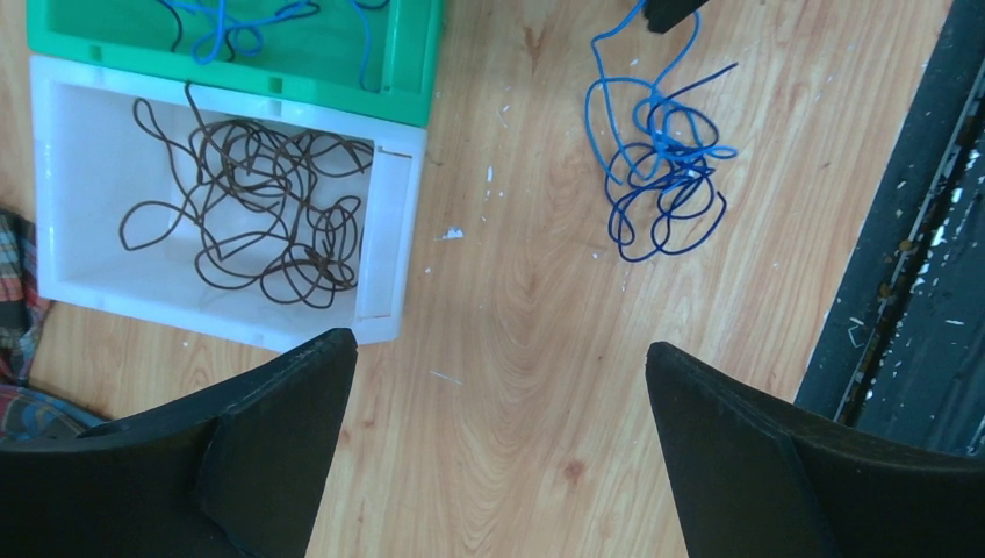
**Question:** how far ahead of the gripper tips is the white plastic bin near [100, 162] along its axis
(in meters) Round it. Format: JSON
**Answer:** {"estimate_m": 0.14}

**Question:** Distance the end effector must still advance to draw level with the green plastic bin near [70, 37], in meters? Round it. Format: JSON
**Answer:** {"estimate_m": 0.15}

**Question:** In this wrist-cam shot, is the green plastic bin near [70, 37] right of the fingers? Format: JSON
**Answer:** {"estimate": false}

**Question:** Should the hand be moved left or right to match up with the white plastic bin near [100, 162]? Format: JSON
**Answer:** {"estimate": "left"}

